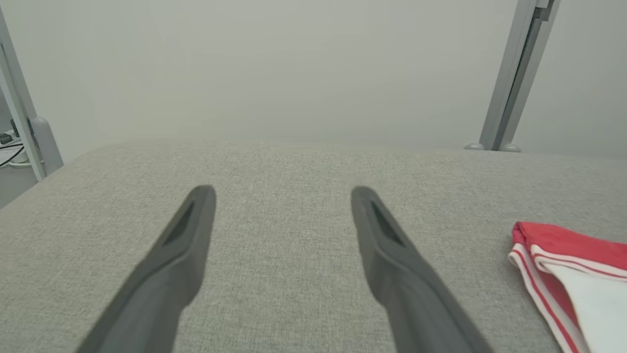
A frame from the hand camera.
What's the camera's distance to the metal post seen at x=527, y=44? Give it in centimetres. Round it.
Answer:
~63 centimetres
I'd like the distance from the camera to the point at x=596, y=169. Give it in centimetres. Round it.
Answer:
~38 centimetres
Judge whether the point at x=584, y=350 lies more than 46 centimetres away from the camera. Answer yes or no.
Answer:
no
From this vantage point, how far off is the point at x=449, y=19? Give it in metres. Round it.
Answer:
~0.61 metres
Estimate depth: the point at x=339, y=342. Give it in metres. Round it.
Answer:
~0.20 metres
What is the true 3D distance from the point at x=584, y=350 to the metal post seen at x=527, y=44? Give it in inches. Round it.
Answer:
~23 inches
